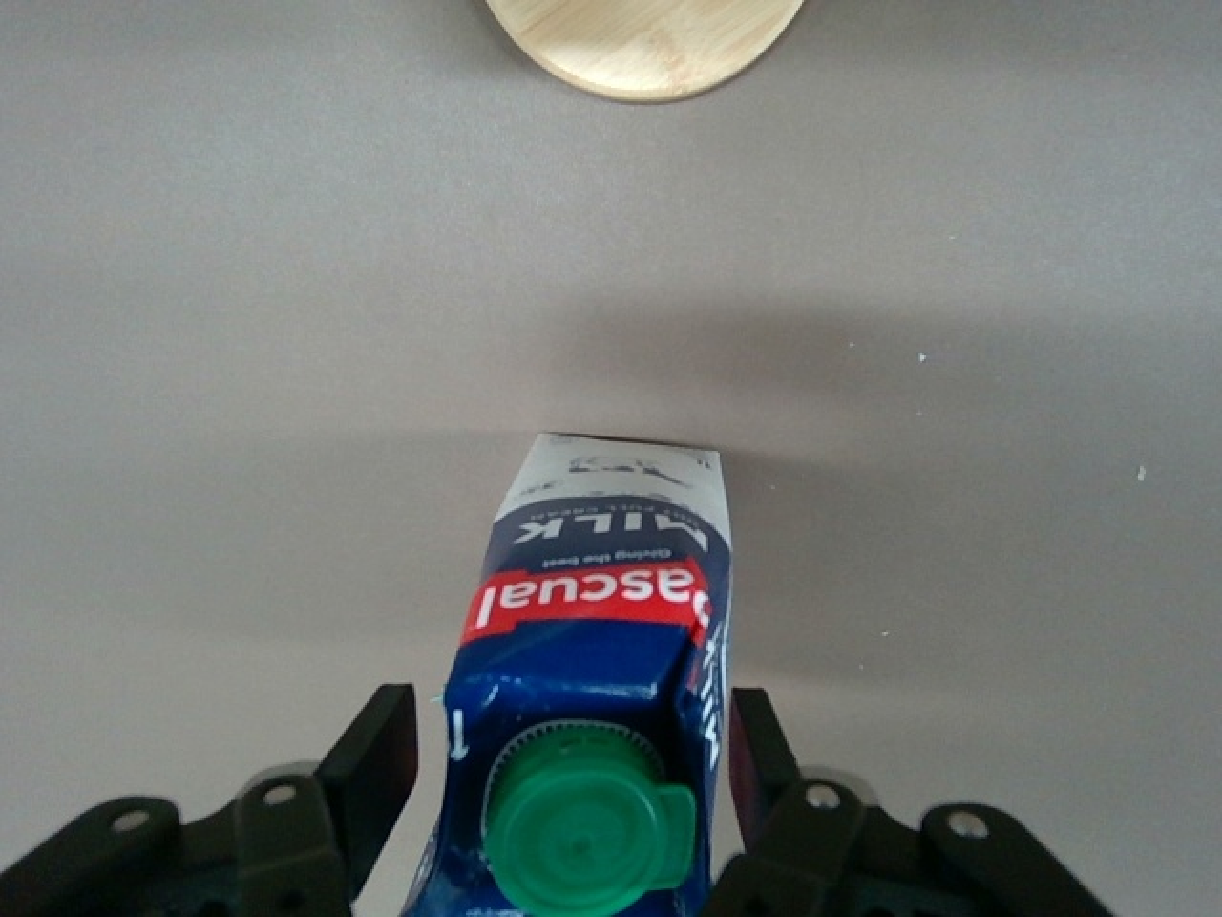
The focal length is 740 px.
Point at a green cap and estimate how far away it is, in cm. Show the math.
Pixel: (587, 835)
Edge pixels: (487, 820), (694, 820)
Size in the image = 694 - 487 = 207 px
Real size: about 3.5 cm
Depth = focal length * real size / size in the image = 740 * 3.5 / 207 = 12.5 cm
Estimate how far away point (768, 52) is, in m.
0.263
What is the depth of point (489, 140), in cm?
27.6
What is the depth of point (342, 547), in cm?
32.4
